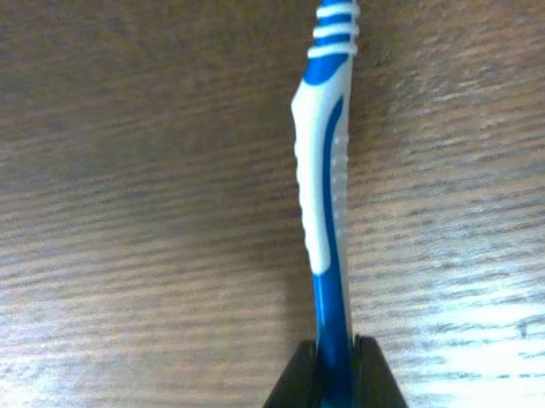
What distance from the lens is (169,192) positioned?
115mm

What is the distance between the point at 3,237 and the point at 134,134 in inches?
1.92

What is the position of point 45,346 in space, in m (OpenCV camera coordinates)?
(-0.065, 0.041, 0.134)

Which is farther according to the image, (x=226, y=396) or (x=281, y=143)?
(x=226, y=396)

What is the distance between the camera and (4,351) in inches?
5.42

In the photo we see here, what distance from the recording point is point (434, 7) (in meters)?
0.092

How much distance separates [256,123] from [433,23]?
4.6 centimetres

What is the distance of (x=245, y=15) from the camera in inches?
3.96

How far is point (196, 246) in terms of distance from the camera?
0.385 feet

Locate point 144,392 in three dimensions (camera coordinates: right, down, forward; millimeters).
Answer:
(-37, 55, 133)

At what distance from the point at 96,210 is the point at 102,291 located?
2.3cm

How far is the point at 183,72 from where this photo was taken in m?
0.106

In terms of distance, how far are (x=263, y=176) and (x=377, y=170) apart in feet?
0.092

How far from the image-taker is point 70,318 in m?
0.130

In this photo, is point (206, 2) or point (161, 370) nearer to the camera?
point (206, 2)

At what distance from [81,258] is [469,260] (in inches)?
4.02

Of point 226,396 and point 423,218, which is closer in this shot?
point 423,218

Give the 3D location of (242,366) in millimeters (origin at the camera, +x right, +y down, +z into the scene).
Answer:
(-8, 46, 125)

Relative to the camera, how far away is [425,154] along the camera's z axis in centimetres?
10.0

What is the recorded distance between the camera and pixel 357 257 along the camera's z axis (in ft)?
0.362

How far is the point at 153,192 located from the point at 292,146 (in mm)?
38
